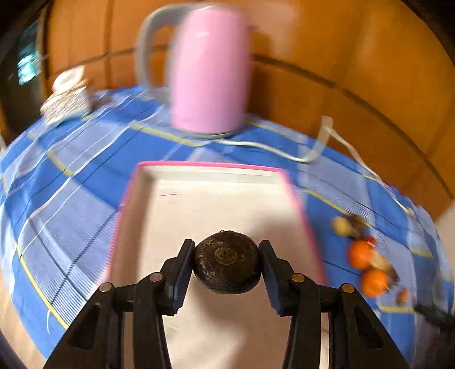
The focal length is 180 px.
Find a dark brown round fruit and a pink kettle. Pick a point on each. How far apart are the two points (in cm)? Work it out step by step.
Dark brown round fruit: at (227, 266), depth ≈ 8.9 cm
Pink kettle: at (210, 74), depth ≈ 20.7 cm
Gap across the image ≈ 21.7 cm
Depth gap = 20.7 - 8.9 = 11.8 cm
Total distance = sqrt(gap across the image^2 + depth gap^2) = sqrt(21.7^2 + 11.8^2) = 24.7 cm
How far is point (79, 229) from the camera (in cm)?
15.2
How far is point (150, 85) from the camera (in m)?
0.219
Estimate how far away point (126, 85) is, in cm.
46.6
